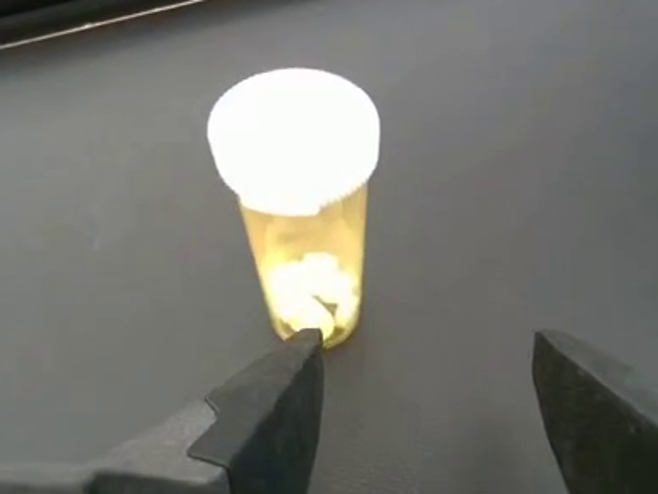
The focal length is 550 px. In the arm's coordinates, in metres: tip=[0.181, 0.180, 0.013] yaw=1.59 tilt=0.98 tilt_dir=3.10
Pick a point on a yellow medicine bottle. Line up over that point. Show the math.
Yellow medicine bottle: pixel (300, 207)
Going straight down, the gripper lands at: (406, 402)
Offset right in the picture ≈ -0.025 m
Offset up in the picture ≈ 0.014 m
Picture right, in the arm's axes = (cos(yaw), sin(yaw)) = (cos(1.59), sin(1.59)) = (-0.019, 1.000)
Picture up, in the arm's axes = (-sin(yaw), cos(yaw)) = (-1.000, -0.019)
Move = offset right × picture right + offset up × picture up = -0.025 × (-0.019, 1.000) + 0.014 × (-1.000, -0.019) = (-0.014, -0.025) m
Goal = tip + move = (0.181, 0.180) + (-0.014, -0.025) = (0.167, 0.155) m
Length of the move = √((-0.014)² + (-0.025)²) = 0.029 m
Lined up to begin with (within 0.02 m)? 0.029 ≥ 0.02, so no
